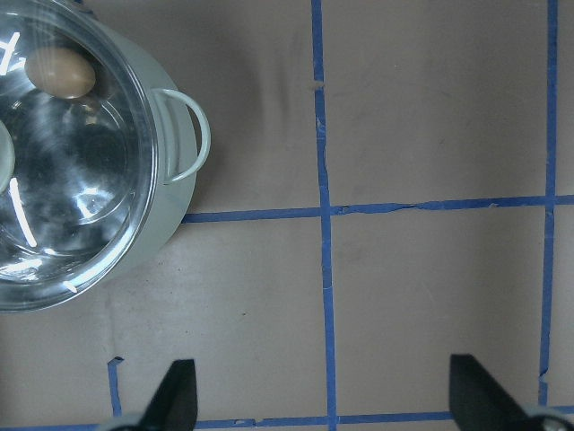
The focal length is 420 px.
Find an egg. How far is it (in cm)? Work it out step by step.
Position in the image: (58, 71)
Edge pixels: (26, 73), (94, 73)
Size in pixels = 94 - 26 = 68 px
True size ~ 6.4 cm
Depth = focal length * true size / size in pixels = 420 * 6.4 / 68 = 39.5 cm
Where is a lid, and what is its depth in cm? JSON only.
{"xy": [78, 162], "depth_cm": 39.8}
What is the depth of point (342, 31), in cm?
41.8
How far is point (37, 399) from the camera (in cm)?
47.4
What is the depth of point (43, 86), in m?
0.37
